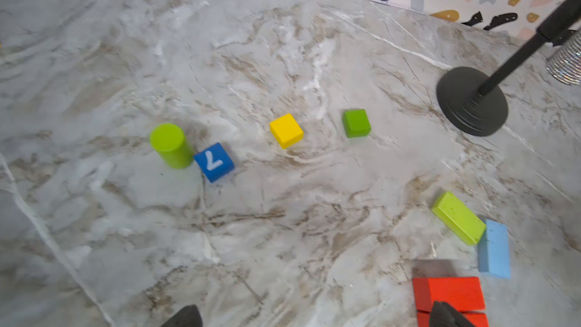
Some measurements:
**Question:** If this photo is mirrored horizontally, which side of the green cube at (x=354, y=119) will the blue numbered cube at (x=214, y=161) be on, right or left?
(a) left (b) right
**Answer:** b

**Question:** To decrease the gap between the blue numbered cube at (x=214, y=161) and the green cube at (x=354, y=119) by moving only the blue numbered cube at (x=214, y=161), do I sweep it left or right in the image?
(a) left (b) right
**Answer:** b

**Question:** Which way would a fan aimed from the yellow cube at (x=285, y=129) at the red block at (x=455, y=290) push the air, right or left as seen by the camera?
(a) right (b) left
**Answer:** a

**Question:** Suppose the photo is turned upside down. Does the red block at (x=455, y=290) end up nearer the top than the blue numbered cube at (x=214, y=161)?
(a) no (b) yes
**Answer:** b

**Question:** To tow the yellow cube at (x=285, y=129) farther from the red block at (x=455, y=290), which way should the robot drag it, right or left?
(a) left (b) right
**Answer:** a

